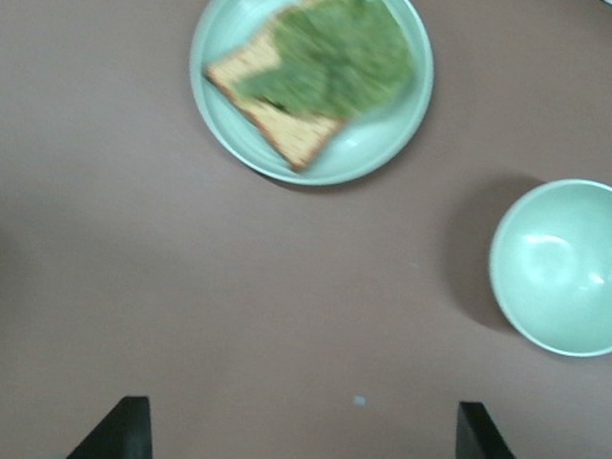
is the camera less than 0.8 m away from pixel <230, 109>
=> Yes.
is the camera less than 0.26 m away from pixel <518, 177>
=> No.
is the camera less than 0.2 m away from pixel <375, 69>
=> No.
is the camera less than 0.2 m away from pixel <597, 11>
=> No.
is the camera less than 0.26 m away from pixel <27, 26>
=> No.
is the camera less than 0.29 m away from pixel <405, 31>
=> No.
